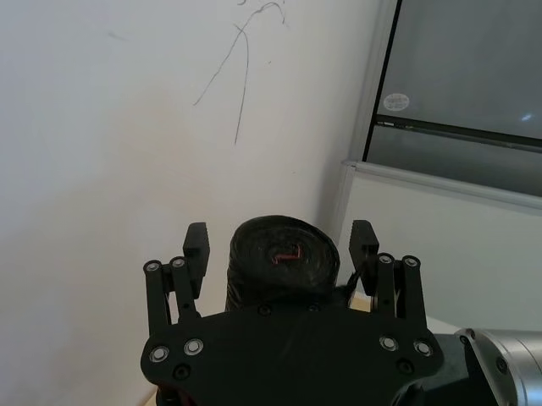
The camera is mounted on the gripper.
Using depth, how far is the garbage bag at (284, 263) from the spot at pixel (384, 353)?
A: 0.036m
B: 0.059m
=> B
The garbage bag at (284, 263) is less than 0.08m from camera, true?
A: Yes
B: No
=> B
Is the spot at pixel (456, 194) nearer than 0.5m to the camera or not?
A: Yes
B: No
=> B
please estimate depth for the spot at pixel (44, 298)
A: 0.325m
B: 0.200m
C: 0.123m
=> B
